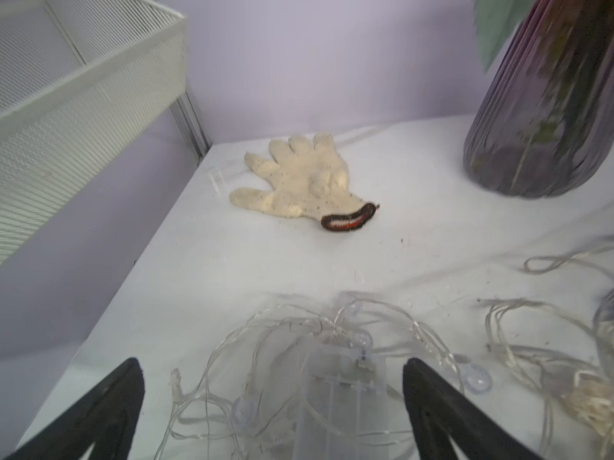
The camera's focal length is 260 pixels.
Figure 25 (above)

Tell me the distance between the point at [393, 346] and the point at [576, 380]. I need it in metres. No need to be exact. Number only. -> 0.09
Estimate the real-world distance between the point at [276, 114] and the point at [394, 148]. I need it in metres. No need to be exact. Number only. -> 0.21
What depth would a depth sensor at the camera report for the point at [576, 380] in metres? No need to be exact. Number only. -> 0.16
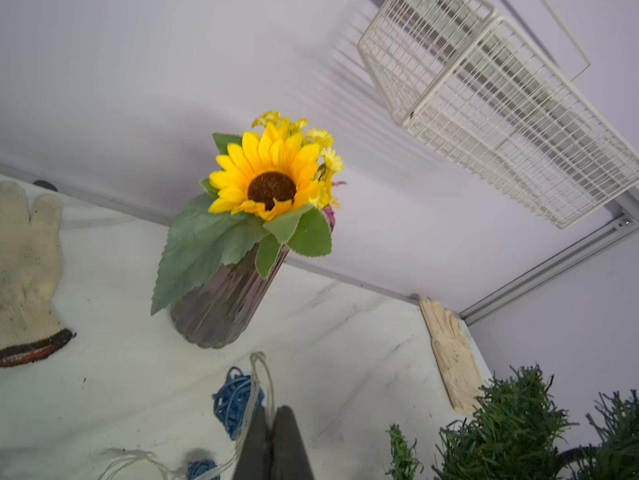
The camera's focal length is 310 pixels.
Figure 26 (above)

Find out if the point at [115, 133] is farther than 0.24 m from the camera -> yes
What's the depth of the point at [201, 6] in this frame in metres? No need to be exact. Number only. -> 0.31
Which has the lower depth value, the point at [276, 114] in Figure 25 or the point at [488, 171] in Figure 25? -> point at [488, 171] in Figure 25
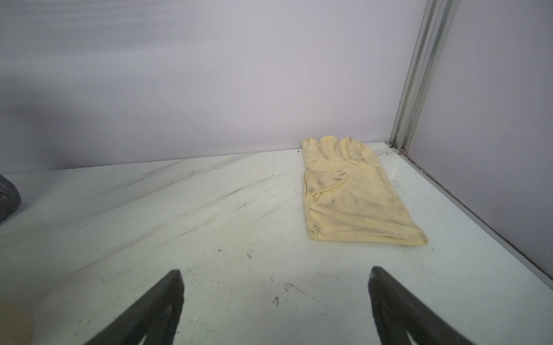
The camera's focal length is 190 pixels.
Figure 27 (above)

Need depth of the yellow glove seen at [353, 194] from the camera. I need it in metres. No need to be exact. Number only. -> 0.28
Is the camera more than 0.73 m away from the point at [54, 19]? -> no
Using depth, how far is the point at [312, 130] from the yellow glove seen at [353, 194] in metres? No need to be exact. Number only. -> 0.19
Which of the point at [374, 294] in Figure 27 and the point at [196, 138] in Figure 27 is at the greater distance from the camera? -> point at [196, 138] in Figure 27
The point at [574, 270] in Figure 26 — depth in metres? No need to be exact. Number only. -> 0.77
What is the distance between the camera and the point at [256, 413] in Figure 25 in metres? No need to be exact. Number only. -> 0.17
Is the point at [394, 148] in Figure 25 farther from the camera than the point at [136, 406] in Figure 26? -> yes
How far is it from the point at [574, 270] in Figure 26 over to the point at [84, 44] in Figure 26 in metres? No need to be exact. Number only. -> 0.96
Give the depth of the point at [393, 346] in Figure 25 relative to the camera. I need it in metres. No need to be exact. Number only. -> 0.19
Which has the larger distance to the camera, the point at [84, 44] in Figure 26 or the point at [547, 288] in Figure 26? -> point at [547, 288] in Figure 26
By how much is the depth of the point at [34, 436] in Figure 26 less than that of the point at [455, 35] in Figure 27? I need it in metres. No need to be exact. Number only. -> 0.08
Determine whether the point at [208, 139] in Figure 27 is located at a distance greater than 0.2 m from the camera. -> yes
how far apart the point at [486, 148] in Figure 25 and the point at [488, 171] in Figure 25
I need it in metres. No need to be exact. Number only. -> 0.02
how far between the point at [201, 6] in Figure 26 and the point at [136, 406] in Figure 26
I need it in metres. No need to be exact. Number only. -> 0.38
